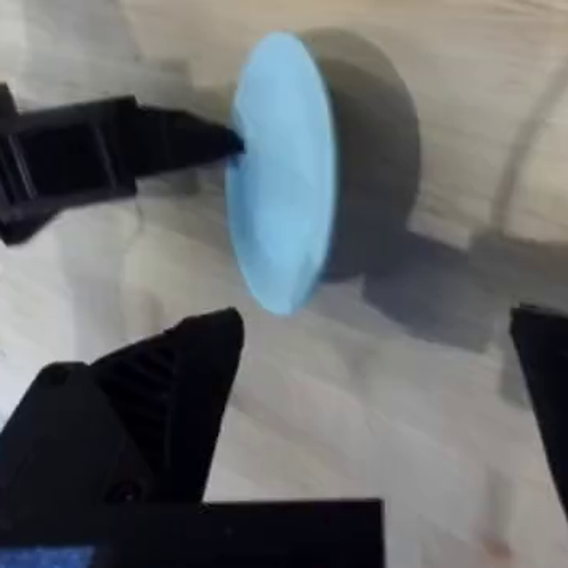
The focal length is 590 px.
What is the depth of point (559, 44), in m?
0.204
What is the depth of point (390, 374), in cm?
27.8
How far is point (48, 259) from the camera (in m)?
0.407
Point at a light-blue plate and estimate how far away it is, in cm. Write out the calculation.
Pixel: (281, 177)
Edge pixels: (281, 34), (281, 313)
Size in pixels = 313 - 34 = 279 px
Actual size ≈ 11.0 cm
Distance = focal length · actual size / size in pixels = 590 · 11.0 / 279 = 23.3 cm
